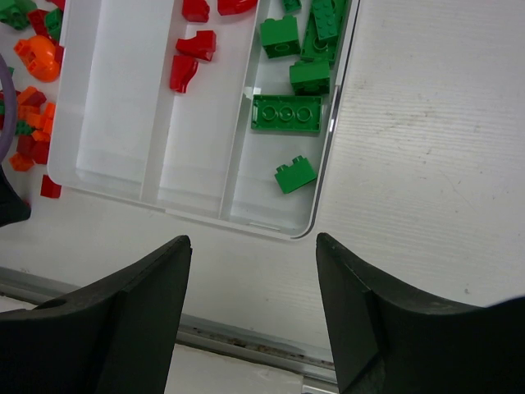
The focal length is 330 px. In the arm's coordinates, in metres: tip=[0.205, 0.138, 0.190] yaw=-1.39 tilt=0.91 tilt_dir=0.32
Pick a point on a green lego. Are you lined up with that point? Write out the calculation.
Green lego: at (292, 176)
Spot straight below the gripper: (289, 223)
Error right in the image: about 0.007 m
Error up in the image: about 0.041 m
Image right, in the arm's axes = (cos(yaw), sin(yaw)) = (cos(-1.39), sin(-1.39)) = (0.180, -0.984)
Image up, in the arm's axes = (-sin(yaw), cos(yaw)) = (0.984, 0.180)
Move = error right * image right + error up * image up = 0.007 * (0.180, -0.984) + 0.041 * (0.984, 0.180) = (0.042, 0.000) m
Goal = tip + move = (0.205, 0.138) + (0.042, 0.000) = (0.247, 0.138) m
Distance to move = sqrt(0.042^2 + 0.000^2) = 0.042 m
Lined up (within 0.02 m)? 0.042 >= 0.02, so no
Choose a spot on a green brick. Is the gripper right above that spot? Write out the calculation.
Green brick: at (296, 114)
Spot straight below the gripper: (289, 223)
Error right in the image: about 0.009 m
Error up in the image: about 0.100 m
Image right, in the arm's axes = (cos(yaw), sin(yaw)) = (cos(-1.39), sin(-1.39)) = (0.180, -0.984)
Image up, in the arm's axes = (-sin(yaw), cos(yaw)) = (0.984, 0.180)
Move = error right * image right + error up * image up = 0.009 * (0.180, -0.984) + 0.100 * (0.984, 0.180) = (0.100, 0.009) m
Goal = tip + move = (0.205, 0.138) + (0.100, 0.009) = (0.305, 0.147) m
Distance to move = sqrt(0.100^2 + 0.009^2) = 0.100 m
Lined up (within 0.02 m)? 0.100 >= 0.02, so no
